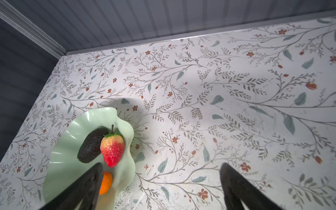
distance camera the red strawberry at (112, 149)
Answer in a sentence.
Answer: The camera sees the red strawberry at (112, 149) at a depth of 26.1 cm.
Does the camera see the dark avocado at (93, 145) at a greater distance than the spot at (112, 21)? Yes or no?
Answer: No
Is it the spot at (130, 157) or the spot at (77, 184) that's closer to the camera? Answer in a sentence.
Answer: The spot at (130, 157) and the spot at (77, 184) differ in depth, and the closer of them is the spot at (77, 184).
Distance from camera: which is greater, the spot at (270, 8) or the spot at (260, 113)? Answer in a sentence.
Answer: In terms of distance to the camera, between the spot at (270, 8) and the spot at (260, 113) the larger belongs to the spot at (270, 8).
